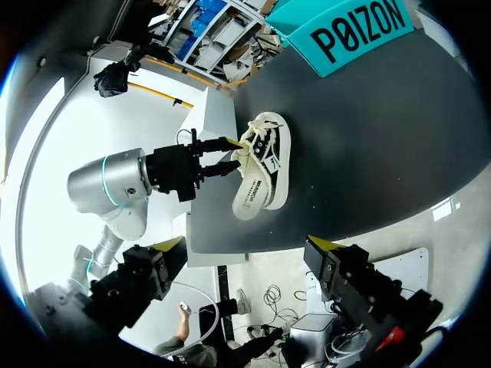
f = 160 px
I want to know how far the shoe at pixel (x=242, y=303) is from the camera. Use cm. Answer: 124.1
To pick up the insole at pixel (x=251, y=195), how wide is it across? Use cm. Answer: 5.7
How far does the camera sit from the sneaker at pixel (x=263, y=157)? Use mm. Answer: 339
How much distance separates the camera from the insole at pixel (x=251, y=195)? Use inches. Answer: 13.3
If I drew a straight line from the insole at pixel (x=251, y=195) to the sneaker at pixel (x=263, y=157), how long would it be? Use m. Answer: 0.085
